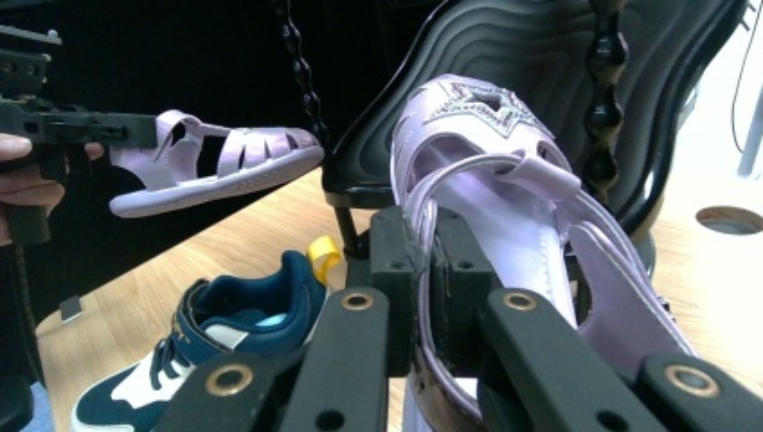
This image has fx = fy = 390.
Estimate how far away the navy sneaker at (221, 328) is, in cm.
27.2
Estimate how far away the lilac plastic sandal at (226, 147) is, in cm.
30.1
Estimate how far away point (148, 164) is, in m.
0.301
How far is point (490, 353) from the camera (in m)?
0.072
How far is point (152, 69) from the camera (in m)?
1.004
